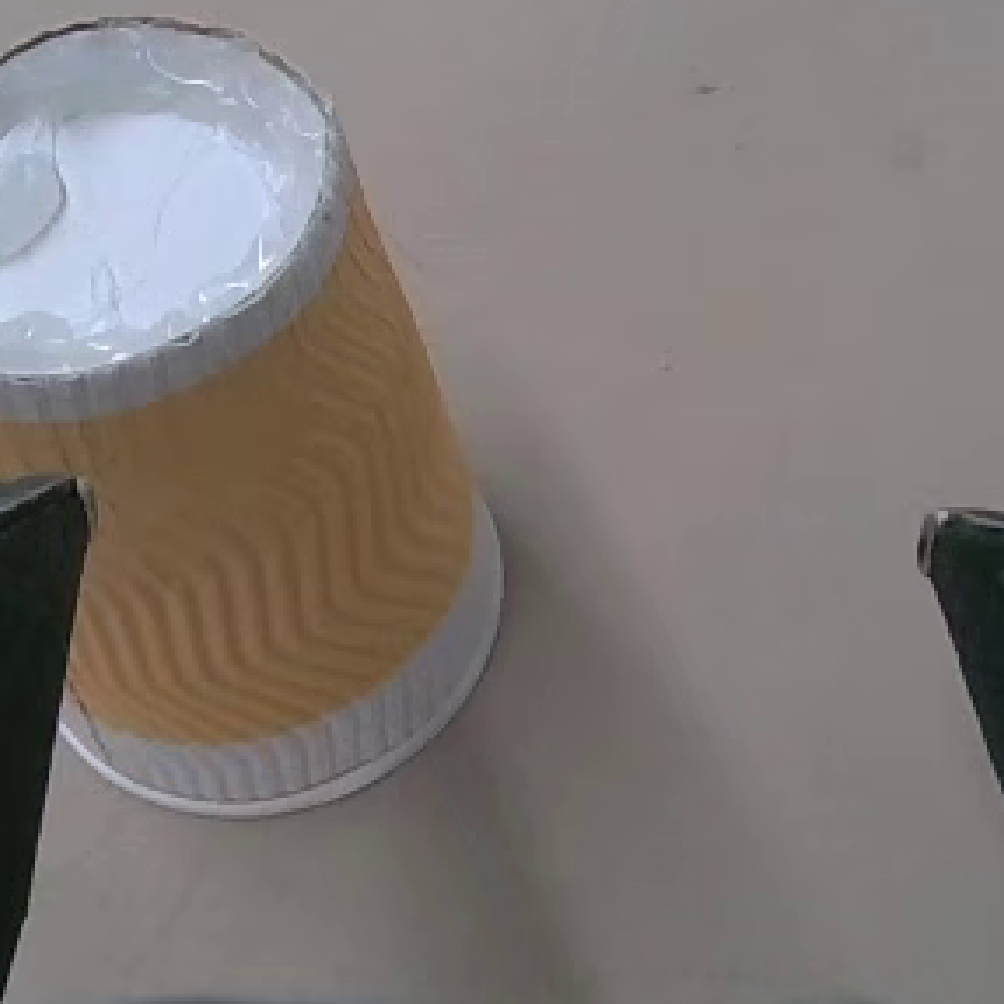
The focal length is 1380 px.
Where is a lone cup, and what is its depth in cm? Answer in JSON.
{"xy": [183, 442], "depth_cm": 14.4}
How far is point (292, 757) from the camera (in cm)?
18.2
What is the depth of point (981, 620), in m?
0.10
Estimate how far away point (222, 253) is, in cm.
14.3
